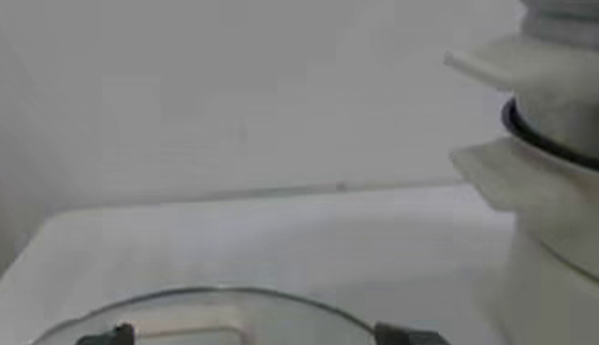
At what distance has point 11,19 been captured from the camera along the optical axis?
0.586 metres

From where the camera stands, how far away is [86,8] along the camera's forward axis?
1.935ft

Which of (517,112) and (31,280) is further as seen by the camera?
(31,280)

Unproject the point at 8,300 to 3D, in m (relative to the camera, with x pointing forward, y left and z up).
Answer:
(0.471, 0.244, -0.107)

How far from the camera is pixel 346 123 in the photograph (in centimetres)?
65.6

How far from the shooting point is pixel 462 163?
35.7 cm

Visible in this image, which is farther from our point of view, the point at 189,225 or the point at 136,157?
the point at 136,157

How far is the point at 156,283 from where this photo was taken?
1.618 ft

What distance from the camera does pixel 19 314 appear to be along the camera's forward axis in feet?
1.476

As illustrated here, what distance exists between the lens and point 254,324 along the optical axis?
1.400ft

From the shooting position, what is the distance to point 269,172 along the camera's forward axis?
2.193ft

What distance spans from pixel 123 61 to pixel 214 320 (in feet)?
1.251

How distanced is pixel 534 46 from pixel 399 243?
277 millimetres

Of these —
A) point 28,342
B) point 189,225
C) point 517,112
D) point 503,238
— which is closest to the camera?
point 517,112

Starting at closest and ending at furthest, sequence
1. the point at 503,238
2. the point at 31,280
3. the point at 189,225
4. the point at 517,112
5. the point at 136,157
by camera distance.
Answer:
the point at 517,112, the point at 31,280, the point at 503,238, the point at 189,225, the point at 136,157

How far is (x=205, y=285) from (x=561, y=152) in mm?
283

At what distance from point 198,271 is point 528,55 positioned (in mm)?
321

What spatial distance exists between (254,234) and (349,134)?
0.162m

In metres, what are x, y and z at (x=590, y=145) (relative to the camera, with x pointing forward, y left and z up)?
(0.290, -0.131, 0.012)

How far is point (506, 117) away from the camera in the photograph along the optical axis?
371mm

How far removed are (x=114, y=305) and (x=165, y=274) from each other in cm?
6.2

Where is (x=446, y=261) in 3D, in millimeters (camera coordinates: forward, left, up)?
(518, -121, -75)

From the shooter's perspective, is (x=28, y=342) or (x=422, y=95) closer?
(x=28, y=342)
